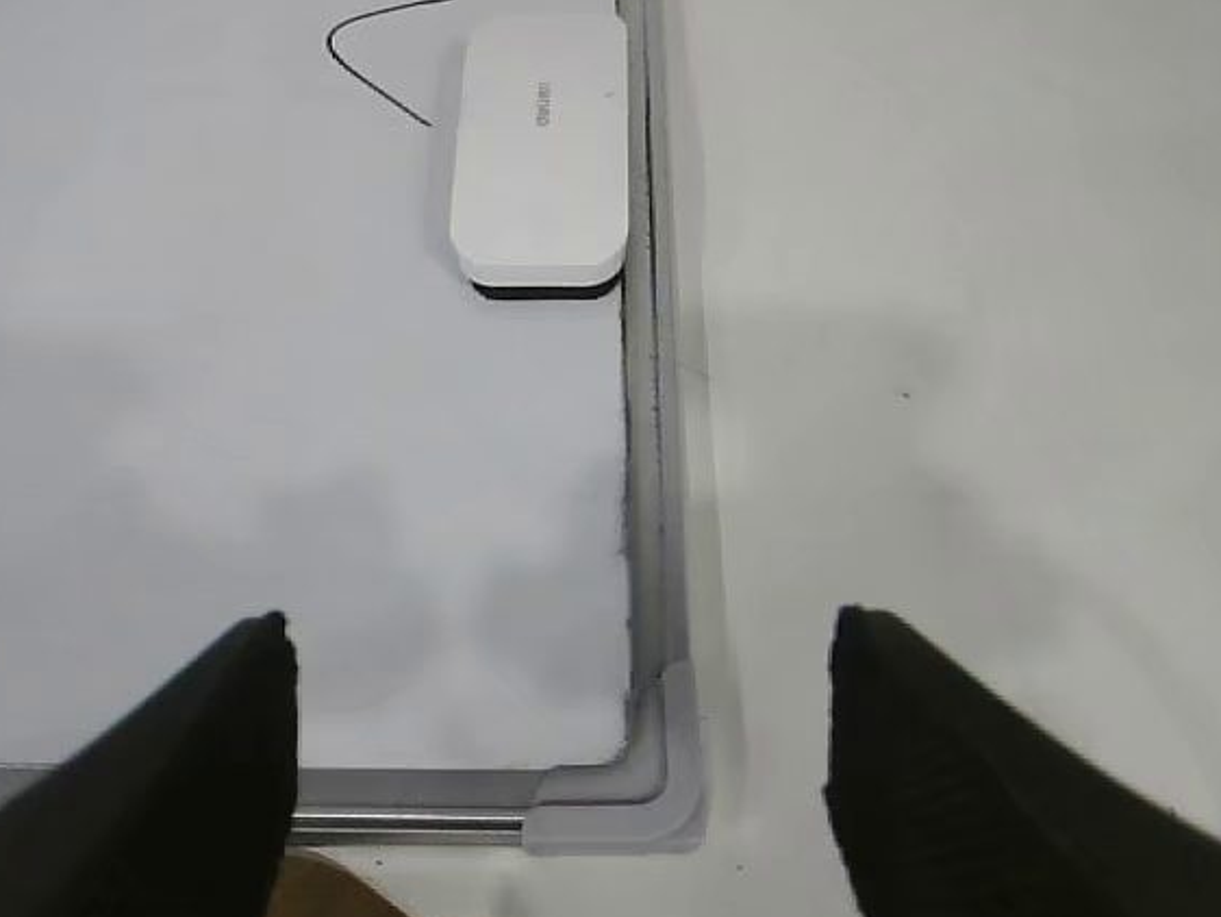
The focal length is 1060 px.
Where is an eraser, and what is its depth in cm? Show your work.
Location: (544, 148)
Endpoints: (455, 145), (626, 145)
Apparent span = 626 - 455 = 171 px
Real span ≈ 6.2 cm
Distance from the camera = focal length · real span / apparent span = 1060 · 6.2 / 171 = 38.4 cm
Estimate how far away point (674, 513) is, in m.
0.343
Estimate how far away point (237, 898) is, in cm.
10.2
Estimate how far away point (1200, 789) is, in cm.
29.6
